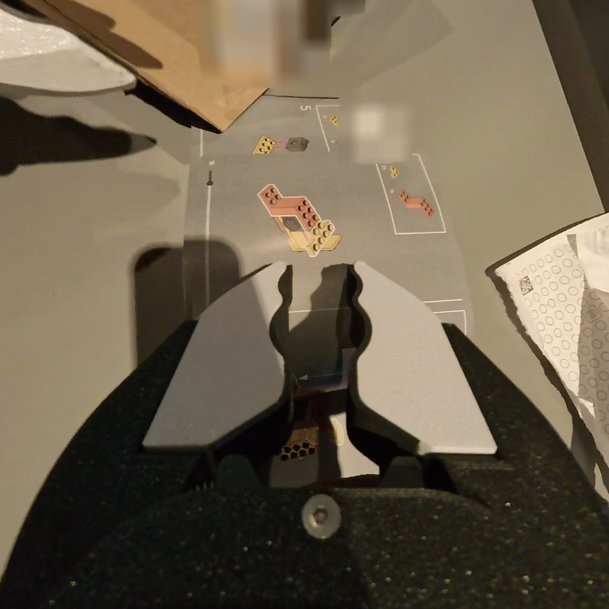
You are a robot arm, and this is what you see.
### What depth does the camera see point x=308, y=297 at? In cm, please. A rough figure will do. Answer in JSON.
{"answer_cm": 15}

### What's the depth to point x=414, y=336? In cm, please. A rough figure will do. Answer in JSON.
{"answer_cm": 9}

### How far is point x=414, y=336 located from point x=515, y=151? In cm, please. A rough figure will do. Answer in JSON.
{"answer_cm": 24}

